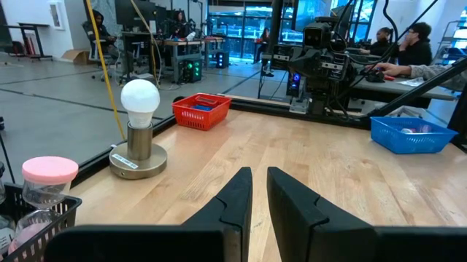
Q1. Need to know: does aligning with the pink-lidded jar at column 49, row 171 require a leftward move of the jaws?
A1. Yep.

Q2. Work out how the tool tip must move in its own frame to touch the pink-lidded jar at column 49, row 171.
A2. 18.4 cm to the left / 5.2 cm down / 9.6 cm forward.

